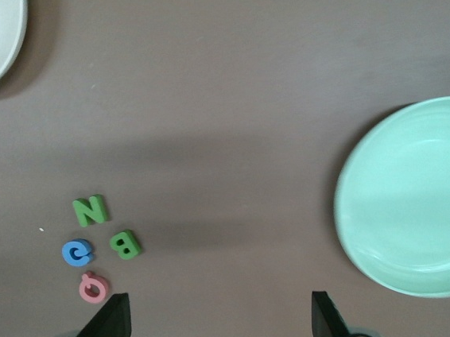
The horizontal offset in the image from the tool tip to the mint green plate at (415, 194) is 19 centimeters to the right.
For the jaws to point directly at the green letter at (90, 211), the camera frame direction is up.
Aligning the TCP with the green letter at (90, 211) requires a shift to the left.
